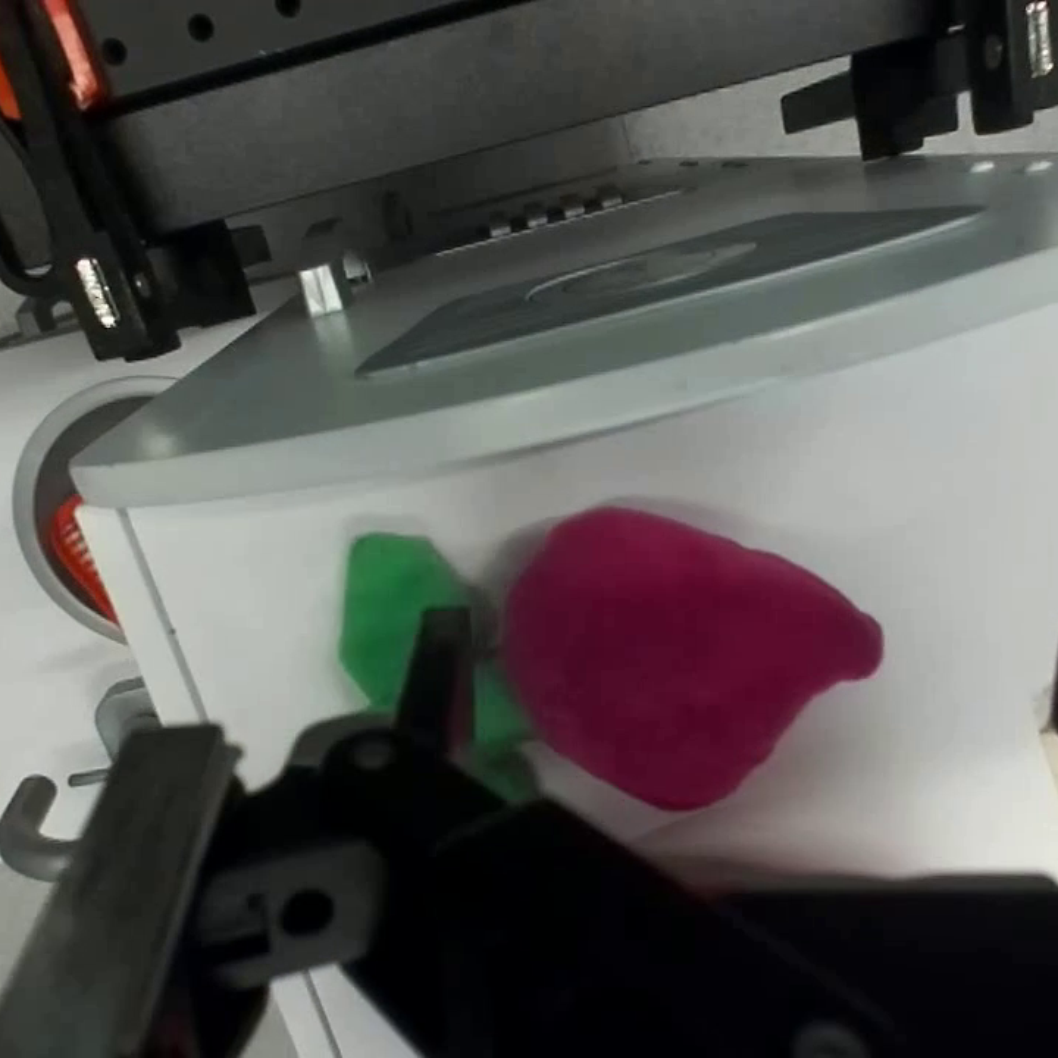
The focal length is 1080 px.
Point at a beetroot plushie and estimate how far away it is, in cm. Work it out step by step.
Pixel: (678, 641)
Edges: (522, 574), (789, 722)
Size in the image = sqrt((789 - 522)^2 + (722 - 574)^2) = 305 px
Physical size: about 5.8 cm
Distance = focal length * physical size / size in the image = 1080 * 5.8 / 305 = 20.5 cm
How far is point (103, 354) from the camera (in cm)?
29.7
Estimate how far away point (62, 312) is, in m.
0.767
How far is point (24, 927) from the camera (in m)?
1.205
